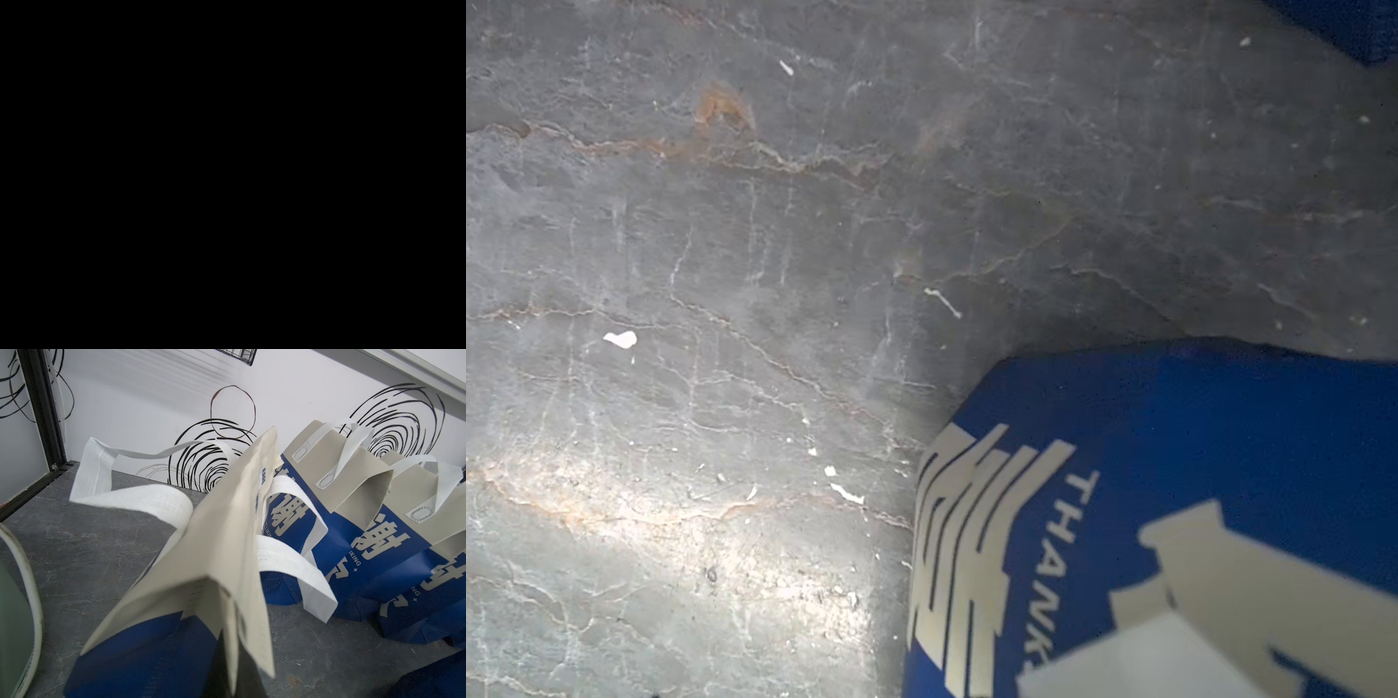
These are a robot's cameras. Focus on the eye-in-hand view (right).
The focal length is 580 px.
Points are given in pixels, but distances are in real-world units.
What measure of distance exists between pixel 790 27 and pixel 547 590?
212mm

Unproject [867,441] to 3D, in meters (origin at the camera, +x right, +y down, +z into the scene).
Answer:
(-0.025, 0.032, 0.209)

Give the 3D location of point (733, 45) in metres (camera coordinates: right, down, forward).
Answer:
(-0.068, -0.096, 0.193)

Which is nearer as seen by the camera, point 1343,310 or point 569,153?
point 569,153

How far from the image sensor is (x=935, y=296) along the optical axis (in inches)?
8.26

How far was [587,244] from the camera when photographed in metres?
0.187

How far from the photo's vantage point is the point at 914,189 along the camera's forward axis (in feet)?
0.678

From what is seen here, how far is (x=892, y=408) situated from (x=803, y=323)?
0.043 meters

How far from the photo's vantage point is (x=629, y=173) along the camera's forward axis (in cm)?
18.9

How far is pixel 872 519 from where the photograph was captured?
21.1 centimetres

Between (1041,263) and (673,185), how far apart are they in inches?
5.14

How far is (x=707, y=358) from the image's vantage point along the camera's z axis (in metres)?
0.197

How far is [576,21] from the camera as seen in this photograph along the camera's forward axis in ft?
0.601

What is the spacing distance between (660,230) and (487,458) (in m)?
0.104

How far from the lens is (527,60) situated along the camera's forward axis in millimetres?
181

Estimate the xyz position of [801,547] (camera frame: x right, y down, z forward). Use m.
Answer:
(-0.049, 0.070, 0.207)

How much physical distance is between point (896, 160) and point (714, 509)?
0.134 metres

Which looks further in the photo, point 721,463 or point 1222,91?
point 1222,91

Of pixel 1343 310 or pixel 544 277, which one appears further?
pixel 1343 310

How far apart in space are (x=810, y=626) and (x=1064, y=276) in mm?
152

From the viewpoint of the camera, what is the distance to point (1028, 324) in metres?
0.216
